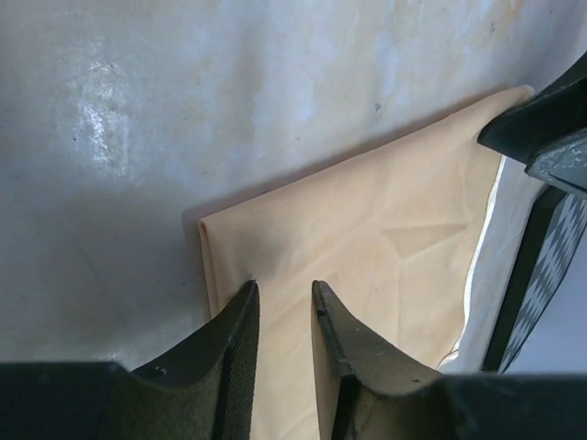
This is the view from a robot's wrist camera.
Laterally, the cloth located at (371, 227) lies away from the gripper tips by 1.6 inches to the right.
Judging by eye, the cloth is 7.9 inches from the camera.
